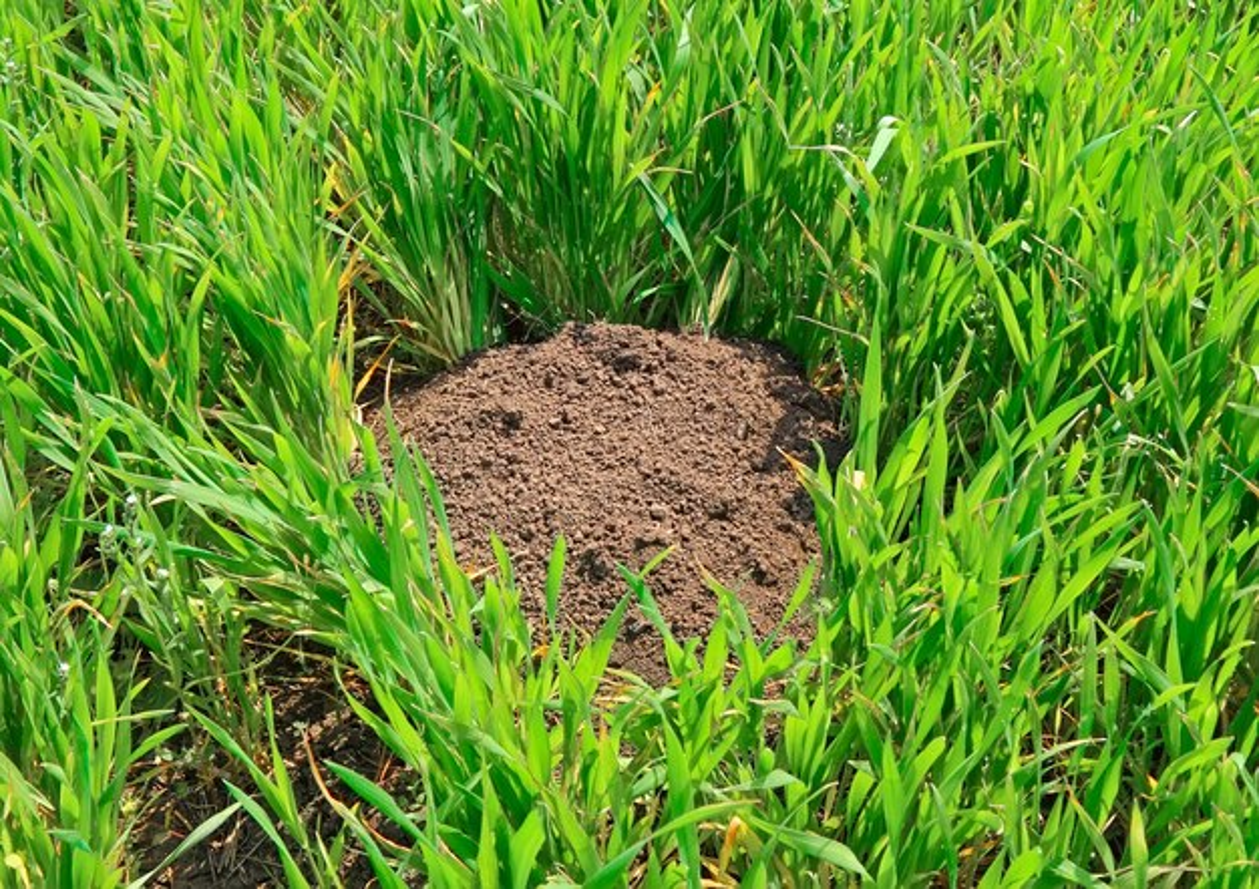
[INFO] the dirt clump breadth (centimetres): 36
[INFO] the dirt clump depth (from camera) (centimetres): 182
